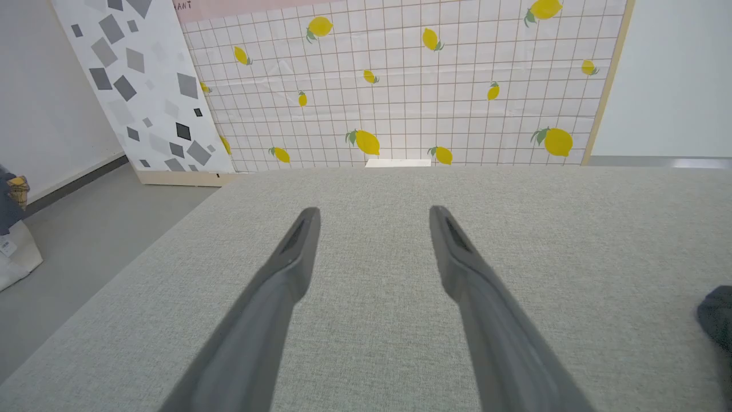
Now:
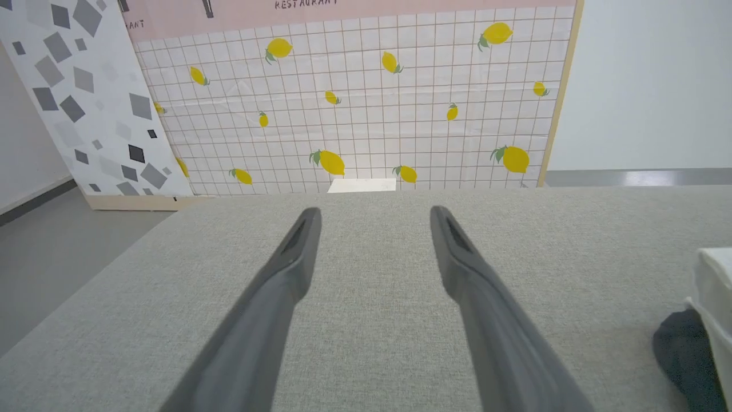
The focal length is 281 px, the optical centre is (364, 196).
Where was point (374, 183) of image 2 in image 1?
[408, 164]
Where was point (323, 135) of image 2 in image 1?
[360, 114]
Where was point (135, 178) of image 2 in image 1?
[181, 155]
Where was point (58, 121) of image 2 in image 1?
[111, 99]
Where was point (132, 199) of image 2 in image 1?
[179, 175]
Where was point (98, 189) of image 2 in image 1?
[148, 164]
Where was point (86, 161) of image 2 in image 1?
[137, 138]
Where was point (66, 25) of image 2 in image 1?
[119, 7]
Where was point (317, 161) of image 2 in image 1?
[352, 141]
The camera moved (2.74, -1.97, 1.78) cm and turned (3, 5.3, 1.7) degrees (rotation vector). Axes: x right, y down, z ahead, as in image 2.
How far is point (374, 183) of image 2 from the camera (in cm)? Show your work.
In image 1: (408, 164)
Lens distortion: small
Corrected for the turn = (408, 164) rotated by (-3, -5.3, -1.7) degrees = (381, 178)
Disparity in x = 381 - 374 = 7 px, too small to triangulate
Depth: about 97.0 cm
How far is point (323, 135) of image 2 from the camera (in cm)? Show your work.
In image 1: (360, 114)
Lens distortion: small
Corrected for the turn = (360, 114) rotated by (-3, -5.3, -1.7) degrees = (332, 130)
Disparity in x = 332 - 323 = 9 px, too small to triangulate
Depth: about 93.7 cm
